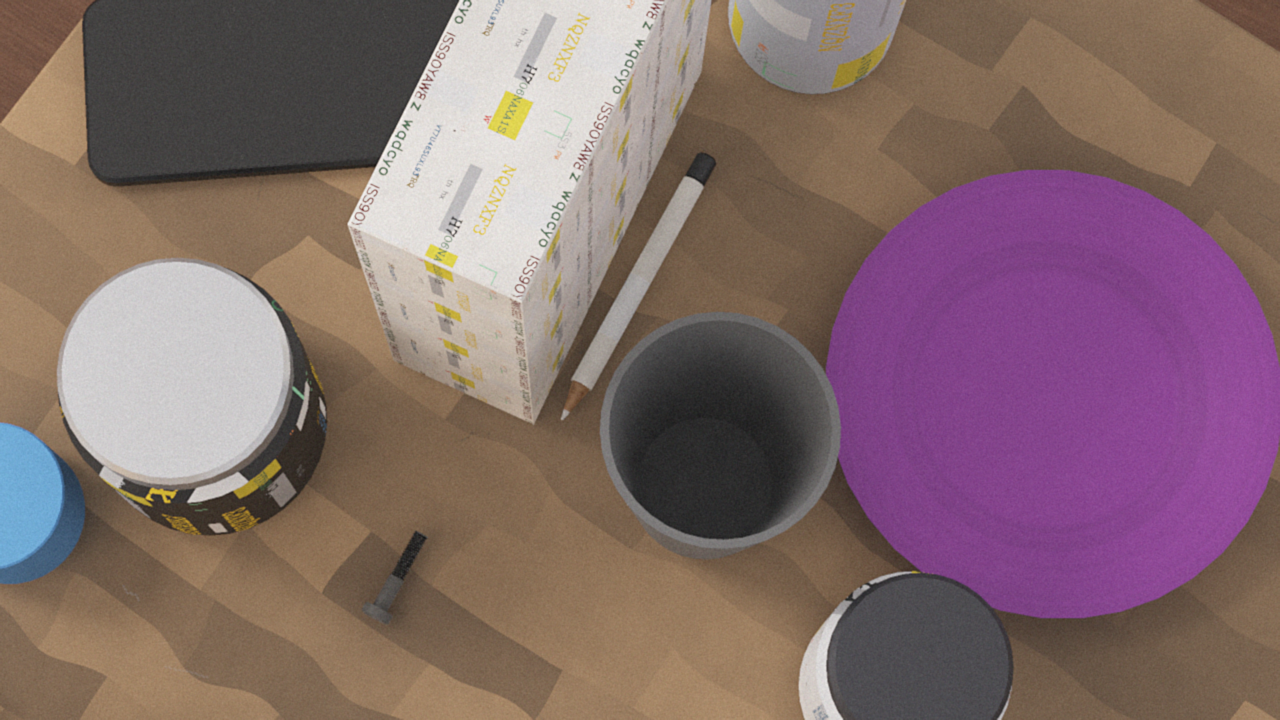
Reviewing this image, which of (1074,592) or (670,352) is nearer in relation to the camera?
(670,352)

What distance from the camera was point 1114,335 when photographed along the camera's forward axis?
973 mm

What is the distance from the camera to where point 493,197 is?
0.779 m

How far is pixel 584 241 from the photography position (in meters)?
0.862

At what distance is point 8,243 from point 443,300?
9.37 inches

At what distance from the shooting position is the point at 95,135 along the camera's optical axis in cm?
97.6

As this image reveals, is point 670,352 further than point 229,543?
No

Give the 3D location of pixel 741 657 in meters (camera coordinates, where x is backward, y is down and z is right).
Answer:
(-0.947, 0.111, 0.038)

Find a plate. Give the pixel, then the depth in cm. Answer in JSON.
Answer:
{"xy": [1055, 393], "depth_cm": 96.7}

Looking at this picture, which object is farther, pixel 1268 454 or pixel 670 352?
pixel 1268 454

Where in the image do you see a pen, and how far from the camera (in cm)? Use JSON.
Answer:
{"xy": [639, 279], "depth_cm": 96.8}

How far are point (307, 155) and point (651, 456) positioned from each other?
177mm

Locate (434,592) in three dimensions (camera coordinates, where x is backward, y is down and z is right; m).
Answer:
(-0.949, 0.087, -0.077)

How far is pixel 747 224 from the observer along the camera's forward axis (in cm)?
98.3

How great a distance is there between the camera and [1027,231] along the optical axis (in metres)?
0.974

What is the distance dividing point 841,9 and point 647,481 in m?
0.193

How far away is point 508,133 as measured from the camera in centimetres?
78.3

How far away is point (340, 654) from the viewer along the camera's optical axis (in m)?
0.944

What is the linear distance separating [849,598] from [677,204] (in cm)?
18.3
